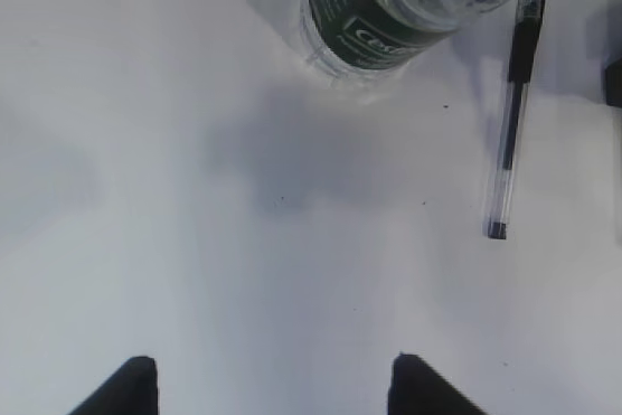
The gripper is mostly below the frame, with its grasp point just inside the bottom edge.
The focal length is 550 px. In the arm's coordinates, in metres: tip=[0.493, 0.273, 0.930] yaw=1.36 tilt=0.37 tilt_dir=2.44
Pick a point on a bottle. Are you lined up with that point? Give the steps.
Bottle: at (359, 41)
Spot straight below the gripper: (212, 300)
Gap right in the image ≈ 0.054 m
Gap up in the image ≈ 0.112 m
Image right, in the arm's axes = (cos(yaw), sin(yaw)) = (cos(1.36), sin(1.36)) = (0.209, 0.978)
Image up, in the arm's axes = (-sin(yaw), cos(yaw)) = (-0.978, 0.209)
Move = gap right × image right + gap up × image up = 0.054 × (0.209, 0.978) + 0.112 × (-0.978, 0.209) = (-0.098, 0.076) m
Goal = tip + move = (0.493, 0.273) + (-0.098, 0.076) = (0.395, 0.349) m
Distance to move = √((-0.098)² + 0.076²) = 0.124 m
Lined up (within 0.02 m)? 0.124 ≥ 0.02, so no
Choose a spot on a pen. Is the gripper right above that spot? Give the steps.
Pen: at (528, 21)
Spot straight below the gripper: (212, 300)
Gap right in the image ≈ 0.165 m
Gap up in the image ≈ 0.146 m
Image right, in the arm's axes = (cos(yaw), sin(yaw)) = (cos(1.36), sin(1.36)) = (0.209, 0.978)
Image up, in the arm's axes = (-sin(yaw), cos(yaw)) = (-0.978, 0.209)
Move = gap right × image right + gap up × image up = 0.165 × (0.209, 0.978) + 0.146 × (-0.978, 0.209) = (-0.108, 0.192) m
Goal = tip + move = (0.493, 0.273) + (-0.108, 0.192) = (0.385, 0.465) m
Distance to move = √((-0.108)² + 0.192²) = 0.220 m
Lined up (within 0.02 m)? 0.220 ≥ 0.02, so no
